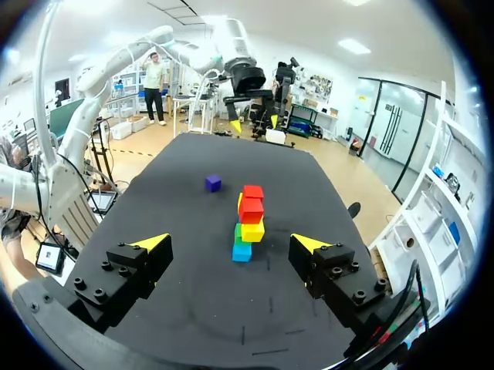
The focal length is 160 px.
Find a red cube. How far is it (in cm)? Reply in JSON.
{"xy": [251, 212], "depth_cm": 23.2}
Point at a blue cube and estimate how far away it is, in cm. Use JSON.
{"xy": [242, 252], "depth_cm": 26.7}
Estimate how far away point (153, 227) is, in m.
0.30
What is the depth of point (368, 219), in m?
1.50
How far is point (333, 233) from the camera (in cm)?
35.7
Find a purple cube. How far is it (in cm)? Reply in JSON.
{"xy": [213, 181], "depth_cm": 42.5}
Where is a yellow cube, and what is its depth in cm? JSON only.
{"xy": [252, 231], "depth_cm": 23.9}
